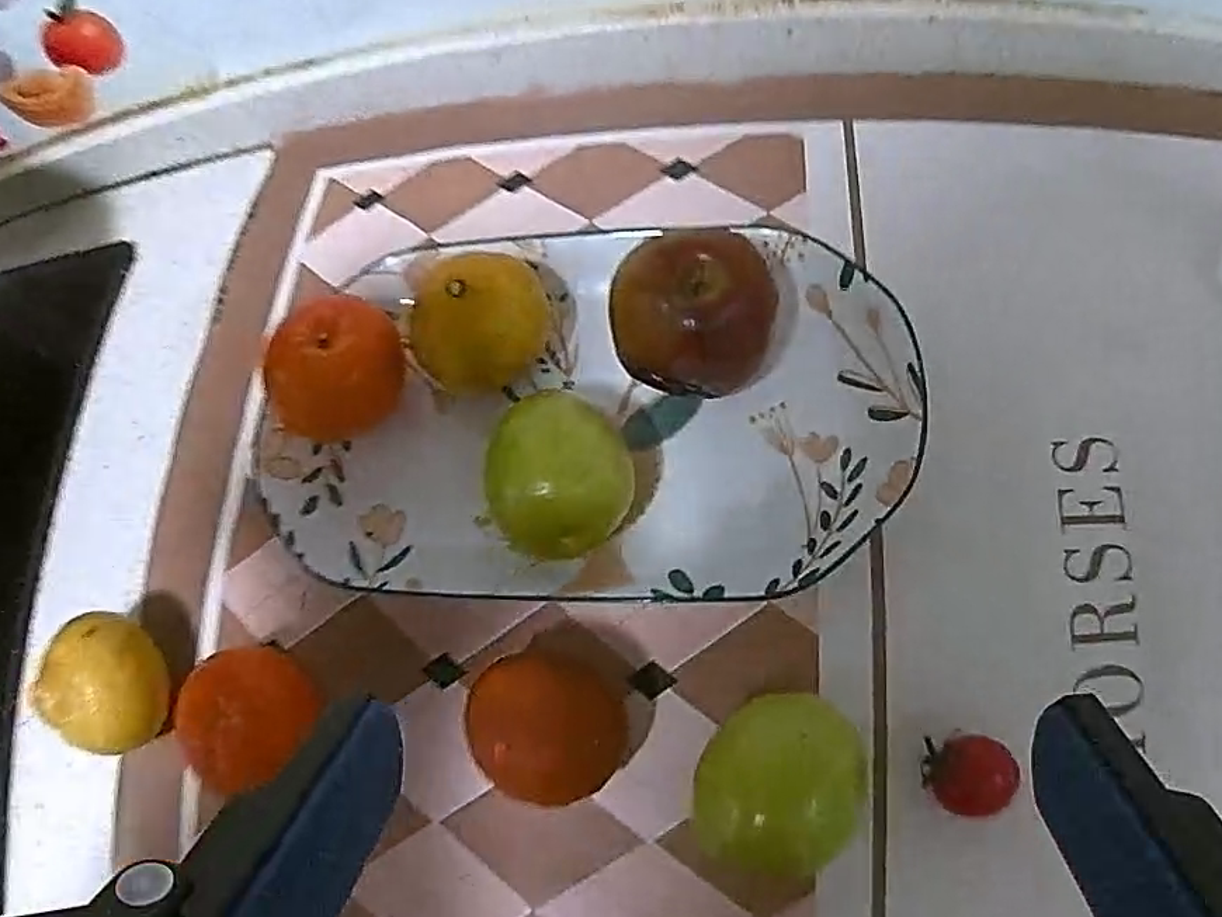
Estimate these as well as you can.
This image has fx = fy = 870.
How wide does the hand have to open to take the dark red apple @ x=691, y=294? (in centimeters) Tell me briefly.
Best guess: 6.0 centimetres.
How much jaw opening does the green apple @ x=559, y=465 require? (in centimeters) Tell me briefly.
My estimate is 5.3 centimetres.
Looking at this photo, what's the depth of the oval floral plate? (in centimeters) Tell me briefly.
Its depth is about 33.3 centimetres.
